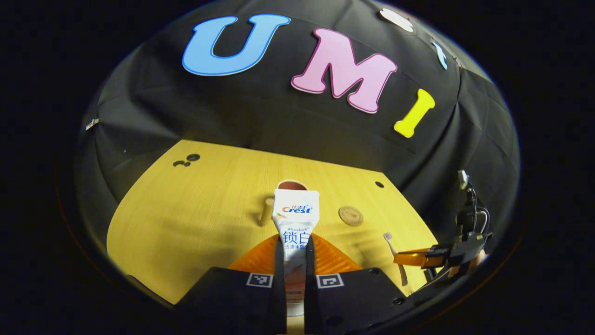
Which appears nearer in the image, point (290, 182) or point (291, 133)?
point (290, 182)

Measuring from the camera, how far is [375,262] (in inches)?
11.31

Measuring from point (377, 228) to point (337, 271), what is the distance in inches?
16.80

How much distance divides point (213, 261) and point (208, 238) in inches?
2.44

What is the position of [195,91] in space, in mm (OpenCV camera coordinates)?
(-346, -307, 347)

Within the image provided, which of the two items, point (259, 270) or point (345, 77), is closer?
point (259, 270)

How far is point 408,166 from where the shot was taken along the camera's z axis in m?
0.734

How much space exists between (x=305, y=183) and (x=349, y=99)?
374 mm

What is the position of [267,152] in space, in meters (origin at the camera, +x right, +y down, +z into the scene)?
(-0.123, -0.086, 0.614)

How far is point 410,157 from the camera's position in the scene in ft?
2.234

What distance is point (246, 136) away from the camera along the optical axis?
1.758 feet

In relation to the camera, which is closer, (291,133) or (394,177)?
(291,133)

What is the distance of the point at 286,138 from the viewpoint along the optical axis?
0.558 meters

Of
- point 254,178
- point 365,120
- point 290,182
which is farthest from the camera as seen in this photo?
point 365,120

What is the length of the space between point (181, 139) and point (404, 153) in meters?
1.119

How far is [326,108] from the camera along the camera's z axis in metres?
0.468

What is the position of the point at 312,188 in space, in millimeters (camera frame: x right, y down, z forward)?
(51, 69, 499)

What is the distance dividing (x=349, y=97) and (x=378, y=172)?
1.739 ft

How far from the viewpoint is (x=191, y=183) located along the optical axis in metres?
0.356

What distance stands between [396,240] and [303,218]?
0.457m

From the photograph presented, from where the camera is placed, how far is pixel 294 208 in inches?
5.29

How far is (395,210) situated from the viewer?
20.10 inches

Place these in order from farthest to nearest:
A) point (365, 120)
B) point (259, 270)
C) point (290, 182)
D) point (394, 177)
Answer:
point (394, 177) > point (365, 120) > point (290, 182) > point (259, 270)
